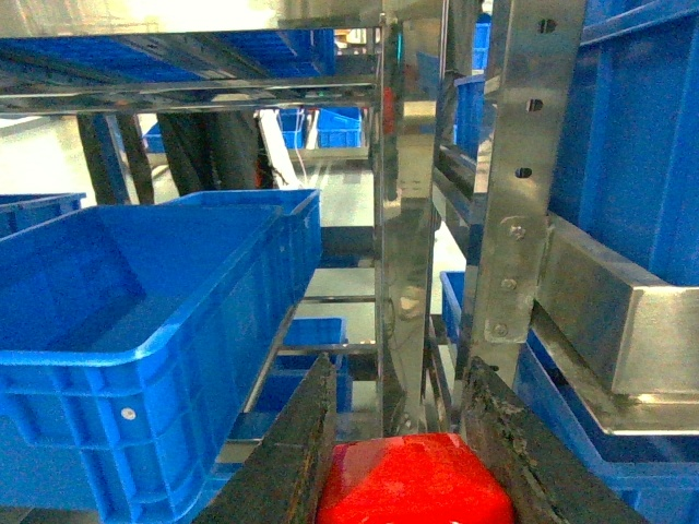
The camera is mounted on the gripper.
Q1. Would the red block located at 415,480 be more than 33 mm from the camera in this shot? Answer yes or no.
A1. yes

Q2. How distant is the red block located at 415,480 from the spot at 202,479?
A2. They're about 37.7 cm apart.

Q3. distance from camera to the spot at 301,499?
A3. 6.4 cm from the camera.

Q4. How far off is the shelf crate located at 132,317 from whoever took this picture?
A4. 70.7 cm or so.

